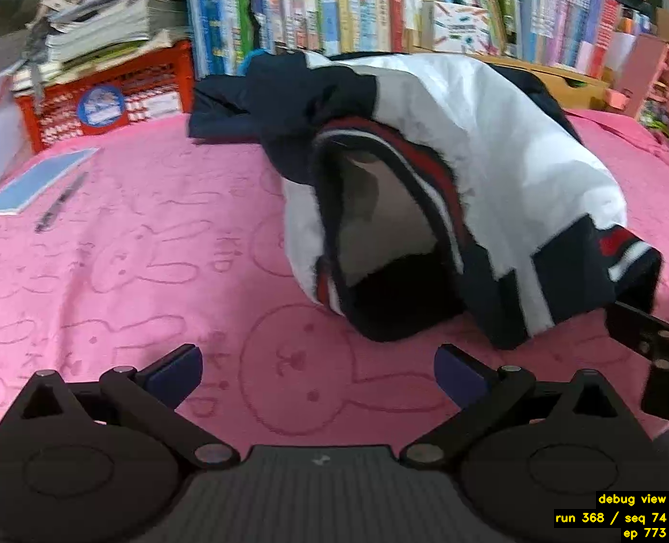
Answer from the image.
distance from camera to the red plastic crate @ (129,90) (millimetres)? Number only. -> 474
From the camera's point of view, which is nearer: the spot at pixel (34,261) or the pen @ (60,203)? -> spot at pixel (34,261)
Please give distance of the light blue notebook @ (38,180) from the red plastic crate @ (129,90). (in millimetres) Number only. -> 216
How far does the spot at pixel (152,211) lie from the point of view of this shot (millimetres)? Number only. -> 289
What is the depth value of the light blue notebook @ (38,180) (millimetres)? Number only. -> 385
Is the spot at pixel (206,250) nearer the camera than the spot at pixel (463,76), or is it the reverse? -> spot at pixel (206,250)
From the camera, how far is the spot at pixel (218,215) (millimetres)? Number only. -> 278
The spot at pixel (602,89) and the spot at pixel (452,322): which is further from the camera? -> spot at pixel (602,89)
